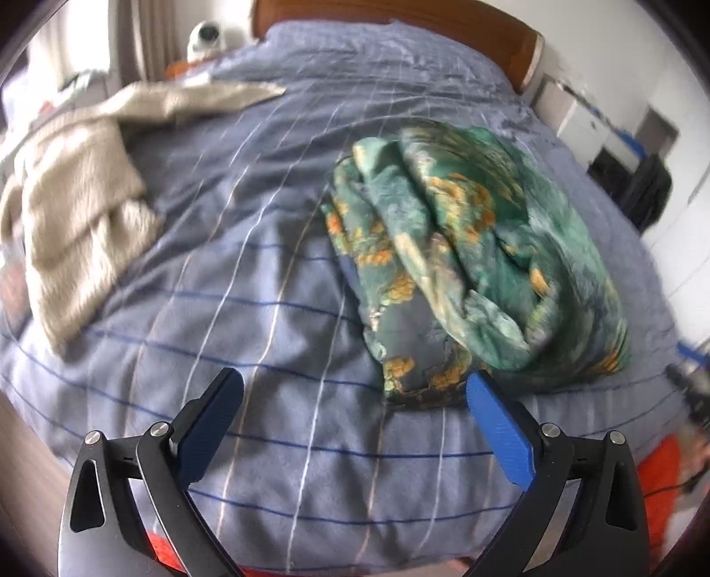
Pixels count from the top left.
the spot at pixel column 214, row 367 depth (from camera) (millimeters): 167
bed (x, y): column 275, row 275
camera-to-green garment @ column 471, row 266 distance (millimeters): 151
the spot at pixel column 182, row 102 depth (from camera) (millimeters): 302
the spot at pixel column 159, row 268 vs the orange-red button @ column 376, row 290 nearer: not in this picture
